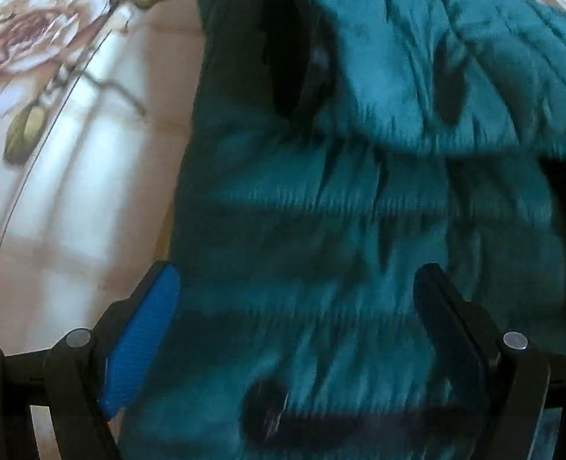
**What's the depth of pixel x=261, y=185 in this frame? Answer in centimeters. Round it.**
15 cm

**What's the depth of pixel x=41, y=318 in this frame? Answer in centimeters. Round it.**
15 cm

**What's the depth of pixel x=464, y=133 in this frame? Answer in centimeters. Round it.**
14 cm

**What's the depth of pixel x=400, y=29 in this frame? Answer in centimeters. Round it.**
15 cm

